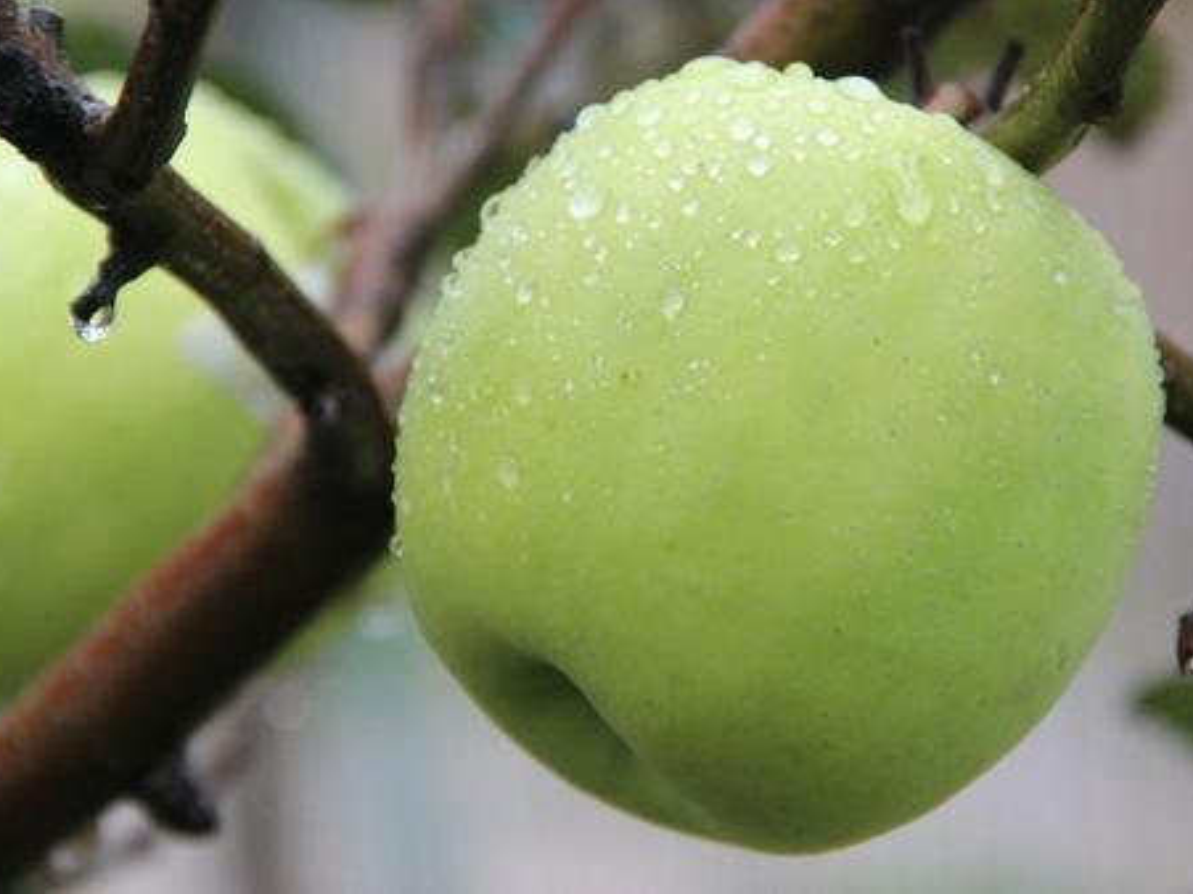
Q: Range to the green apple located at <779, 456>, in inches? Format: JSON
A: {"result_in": 14.2}
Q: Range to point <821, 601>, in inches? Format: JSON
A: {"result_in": 14.3}
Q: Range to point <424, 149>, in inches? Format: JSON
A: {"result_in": 23.0}
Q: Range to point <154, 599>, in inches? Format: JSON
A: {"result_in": 18.6}
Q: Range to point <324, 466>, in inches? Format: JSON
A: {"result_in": 17.3}
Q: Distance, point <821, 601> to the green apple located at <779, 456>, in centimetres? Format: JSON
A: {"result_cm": 1.5}
